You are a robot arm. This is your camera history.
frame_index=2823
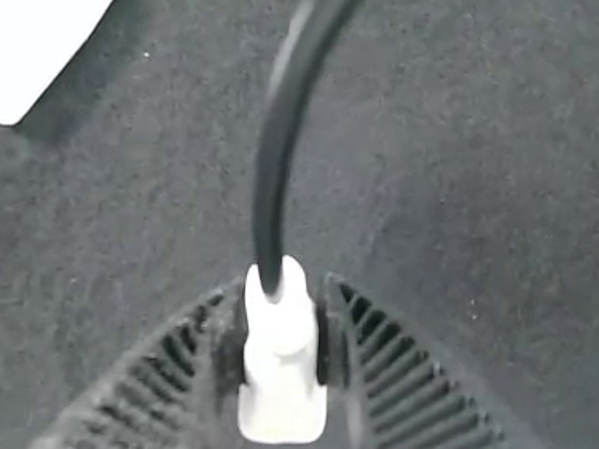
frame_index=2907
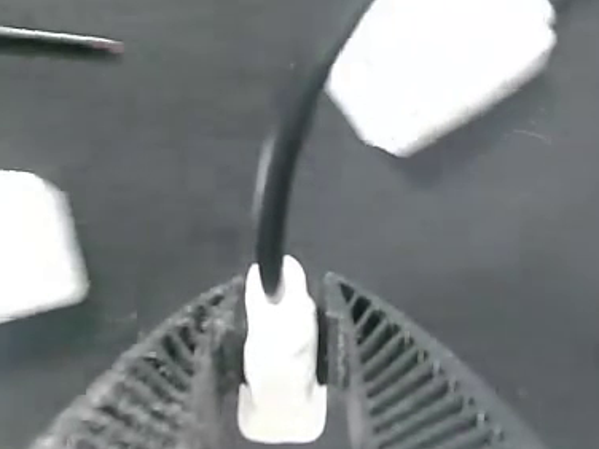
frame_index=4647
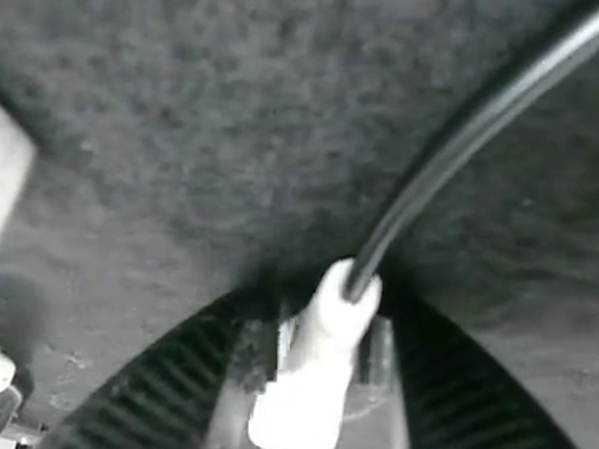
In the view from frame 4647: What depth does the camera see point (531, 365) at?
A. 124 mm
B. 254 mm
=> A. 124 mm
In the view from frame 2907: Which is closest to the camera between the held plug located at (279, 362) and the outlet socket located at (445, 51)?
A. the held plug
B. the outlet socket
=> A. the held plug
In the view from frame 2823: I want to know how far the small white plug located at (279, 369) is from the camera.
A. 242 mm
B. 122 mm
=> B. 122 mm
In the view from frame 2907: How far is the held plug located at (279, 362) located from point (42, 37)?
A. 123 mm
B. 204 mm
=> A. 123 mm
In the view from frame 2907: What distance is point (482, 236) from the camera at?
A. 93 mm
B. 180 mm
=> B. 180 mm
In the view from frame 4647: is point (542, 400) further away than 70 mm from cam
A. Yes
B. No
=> A. Yes
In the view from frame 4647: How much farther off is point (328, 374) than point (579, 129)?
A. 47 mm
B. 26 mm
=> A. 47 mm
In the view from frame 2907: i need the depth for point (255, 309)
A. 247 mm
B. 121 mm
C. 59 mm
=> B. 121 mm
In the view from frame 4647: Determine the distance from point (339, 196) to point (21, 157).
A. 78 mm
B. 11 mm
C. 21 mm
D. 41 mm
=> D. 41 mm
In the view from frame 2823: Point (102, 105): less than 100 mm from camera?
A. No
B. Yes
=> A. No
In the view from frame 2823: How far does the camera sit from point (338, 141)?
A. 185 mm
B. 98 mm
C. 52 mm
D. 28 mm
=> A. 185 mm
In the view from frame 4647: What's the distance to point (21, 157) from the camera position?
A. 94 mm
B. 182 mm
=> A. 94 mm
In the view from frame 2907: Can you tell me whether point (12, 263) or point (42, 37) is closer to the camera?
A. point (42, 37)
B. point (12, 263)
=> B. point (12, 263)
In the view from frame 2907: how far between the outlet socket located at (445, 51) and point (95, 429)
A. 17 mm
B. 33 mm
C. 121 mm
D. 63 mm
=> C. 121 mm
